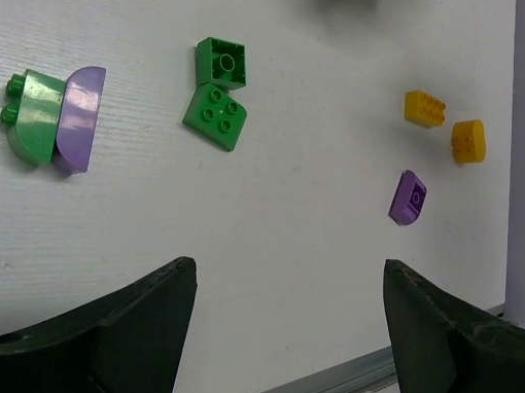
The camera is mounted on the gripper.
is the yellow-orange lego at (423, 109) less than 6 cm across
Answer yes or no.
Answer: yes
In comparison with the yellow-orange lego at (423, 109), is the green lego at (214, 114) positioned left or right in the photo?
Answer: left
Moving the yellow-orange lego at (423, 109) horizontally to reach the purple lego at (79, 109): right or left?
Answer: left
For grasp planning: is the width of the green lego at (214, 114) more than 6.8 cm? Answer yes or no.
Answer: no
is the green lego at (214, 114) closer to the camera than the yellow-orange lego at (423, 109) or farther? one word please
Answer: closer
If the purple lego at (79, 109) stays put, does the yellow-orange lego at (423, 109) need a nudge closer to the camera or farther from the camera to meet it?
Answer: closer
